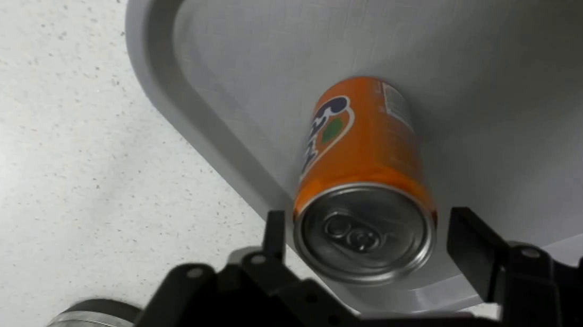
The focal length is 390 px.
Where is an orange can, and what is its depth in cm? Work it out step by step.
Position in the image: (365, 215)
Edges: (300, 180), (422, 180)
Size in the image = 422 - 300 = 122 px
True size ≈ 4.7 cm
Depth = focal length × true size / size in the image = 390 × 4.7 / 122 = 15.0 cm
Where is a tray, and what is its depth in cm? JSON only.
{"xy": [511, 72], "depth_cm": 20.6}
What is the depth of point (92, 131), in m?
0.263
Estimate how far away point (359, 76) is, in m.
0.217
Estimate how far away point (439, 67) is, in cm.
20.9
